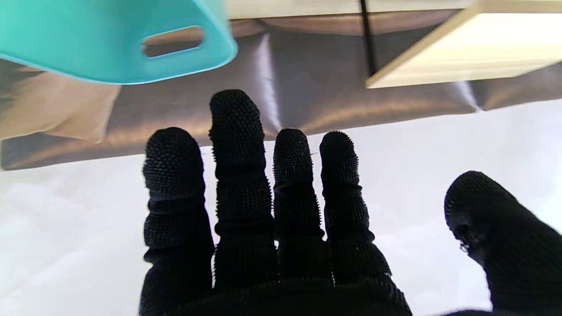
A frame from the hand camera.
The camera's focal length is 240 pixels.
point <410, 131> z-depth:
44.4 centimeters.
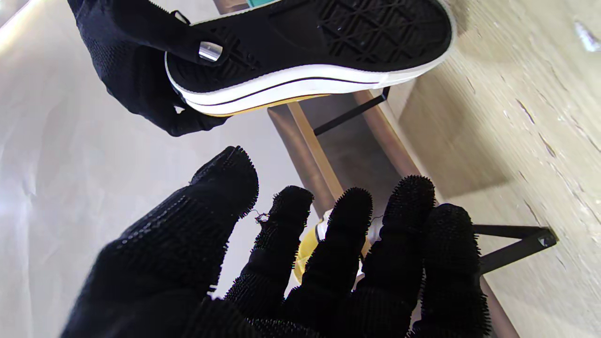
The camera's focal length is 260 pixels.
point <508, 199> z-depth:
26.4 centimeters.
